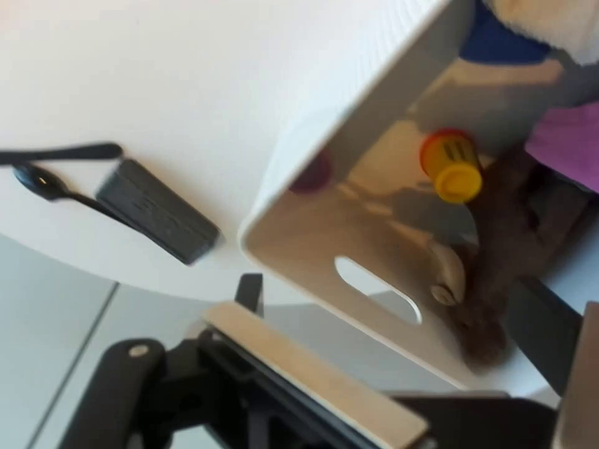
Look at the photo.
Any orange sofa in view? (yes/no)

no

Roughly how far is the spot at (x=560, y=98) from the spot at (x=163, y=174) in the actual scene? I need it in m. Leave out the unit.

0.382

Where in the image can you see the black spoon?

(x=39, y=181)

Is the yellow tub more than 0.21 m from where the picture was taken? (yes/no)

yes

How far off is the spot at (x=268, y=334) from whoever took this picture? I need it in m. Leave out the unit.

0.106

